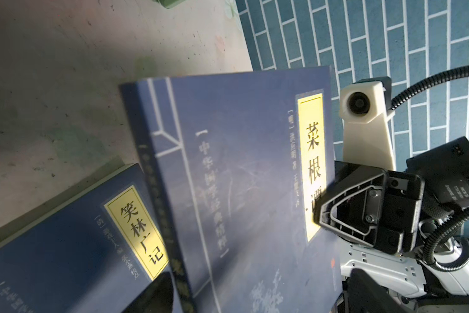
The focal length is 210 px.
For alignment with the navy book at pixel 233,135, what lateral step should the arm take? Use m. A rough figure will do.
0.01 m to the left
Camera distance of the navy book at pixel 233,135? Use m. A rough figure will do.
roughly 0.08 m
Is the gripper going to be short of the yellow label at pixel 127,211 even after moving 0.15 m in the direction it points?
no
Given the wrist camera frame, should the end effector be moved up or down to point directly at the navy book at pixel 233,135?
up
